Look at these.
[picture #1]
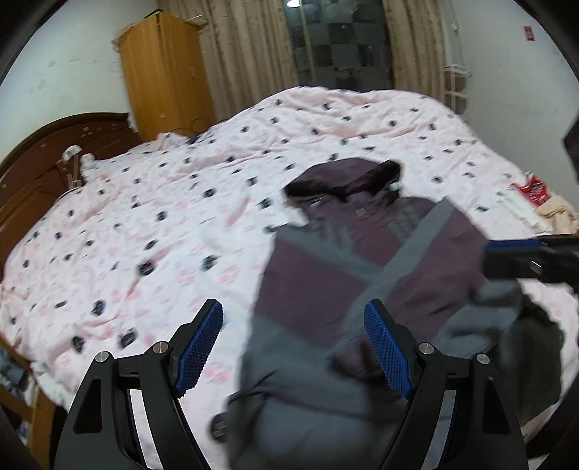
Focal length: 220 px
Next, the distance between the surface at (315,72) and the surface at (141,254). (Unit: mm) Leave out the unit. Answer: 2040
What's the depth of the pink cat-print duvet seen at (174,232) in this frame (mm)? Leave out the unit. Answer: 381
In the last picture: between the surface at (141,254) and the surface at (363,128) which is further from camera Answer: surface at (363,128)
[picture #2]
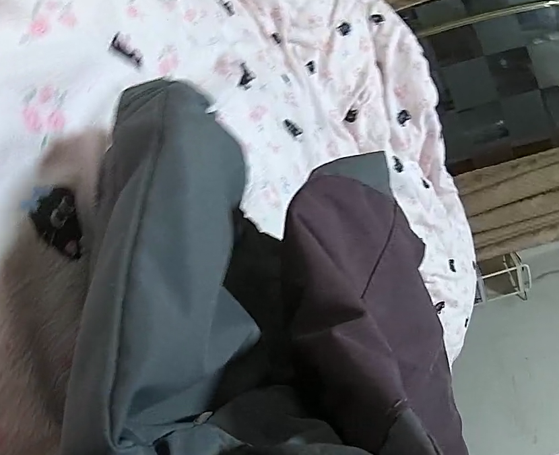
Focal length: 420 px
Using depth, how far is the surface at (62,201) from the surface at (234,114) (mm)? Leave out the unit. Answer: 220
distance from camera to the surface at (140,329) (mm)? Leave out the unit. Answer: 69
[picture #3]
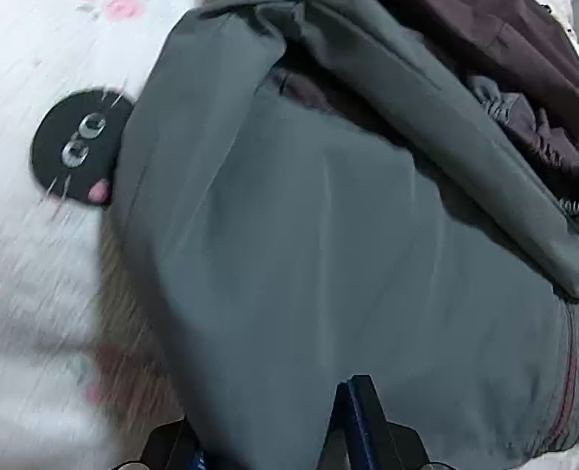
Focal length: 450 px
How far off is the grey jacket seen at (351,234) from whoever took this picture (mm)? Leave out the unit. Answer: 100
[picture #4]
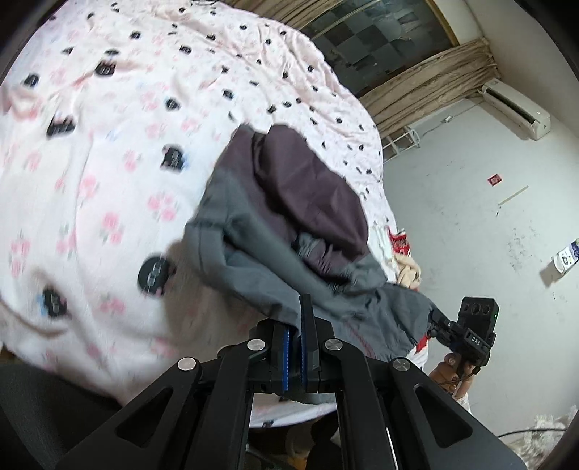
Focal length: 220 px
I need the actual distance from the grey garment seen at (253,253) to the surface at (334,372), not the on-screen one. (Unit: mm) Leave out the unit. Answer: 133
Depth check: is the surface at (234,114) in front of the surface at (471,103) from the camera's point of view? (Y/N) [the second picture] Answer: Y.
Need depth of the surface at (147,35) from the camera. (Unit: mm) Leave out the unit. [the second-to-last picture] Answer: 98
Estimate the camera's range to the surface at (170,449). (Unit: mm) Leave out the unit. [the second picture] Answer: 63
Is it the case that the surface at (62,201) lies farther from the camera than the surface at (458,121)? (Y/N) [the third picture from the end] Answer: N.
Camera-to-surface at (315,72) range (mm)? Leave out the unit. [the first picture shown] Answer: 1560
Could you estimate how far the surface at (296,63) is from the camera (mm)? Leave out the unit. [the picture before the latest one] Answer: 116
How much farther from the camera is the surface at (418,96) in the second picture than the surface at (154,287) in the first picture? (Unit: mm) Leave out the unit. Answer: 498
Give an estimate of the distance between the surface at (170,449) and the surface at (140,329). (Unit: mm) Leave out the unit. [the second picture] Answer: 22
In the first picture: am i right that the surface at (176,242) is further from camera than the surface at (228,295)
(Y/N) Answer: Y.
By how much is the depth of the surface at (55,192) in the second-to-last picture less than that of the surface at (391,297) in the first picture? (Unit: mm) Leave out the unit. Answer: 88
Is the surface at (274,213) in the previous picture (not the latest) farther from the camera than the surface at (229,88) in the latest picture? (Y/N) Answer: N.
